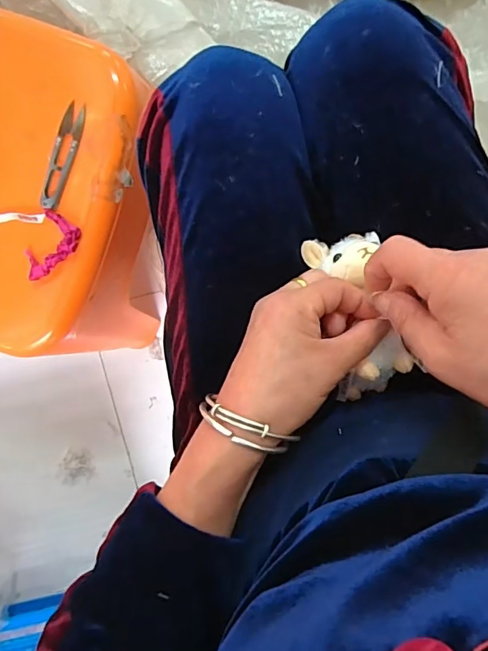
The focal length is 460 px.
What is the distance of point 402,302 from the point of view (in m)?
0.28

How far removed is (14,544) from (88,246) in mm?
665

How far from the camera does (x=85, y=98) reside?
0.44m

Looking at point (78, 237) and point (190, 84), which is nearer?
point (190, 84)

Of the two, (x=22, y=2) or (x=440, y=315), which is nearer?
(x=440, y=315)

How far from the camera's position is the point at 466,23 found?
2.349ft

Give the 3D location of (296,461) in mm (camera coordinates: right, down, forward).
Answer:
(38, 97, 328)

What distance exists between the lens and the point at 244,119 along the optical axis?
1.001ft

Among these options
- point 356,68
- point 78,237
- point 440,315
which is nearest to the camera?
point 440,315

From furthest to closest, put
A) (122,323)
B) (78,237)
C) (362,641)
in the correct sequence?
(122,323), (78,237), (362,641)

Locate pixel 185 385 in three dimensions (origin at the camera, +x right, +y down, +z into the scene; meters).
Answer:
(-0.046, 0.047, 0.358)

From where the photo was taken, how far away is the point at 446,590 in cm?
20.8

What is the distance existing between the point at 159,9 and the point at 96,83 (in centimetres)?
17.7

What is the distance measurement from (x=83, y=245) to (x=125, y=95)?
151 mm

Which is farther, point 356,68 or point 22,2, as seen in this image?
point 22,2

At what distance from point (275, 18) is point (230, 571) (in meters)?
0.62

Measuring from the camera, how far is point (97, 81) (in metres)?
0.44

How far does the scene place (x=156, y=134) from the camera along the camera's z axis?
329mm

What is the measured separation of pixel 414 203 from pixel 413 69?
8.4 cm

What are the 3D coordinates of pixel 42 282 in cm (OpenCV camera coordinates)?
(-20.0, -4.2, 45.4)

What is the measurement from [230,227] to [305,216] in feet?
0.21

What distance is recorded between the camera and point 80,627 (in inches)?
11.02

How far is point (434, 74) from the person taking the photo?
0.987ft
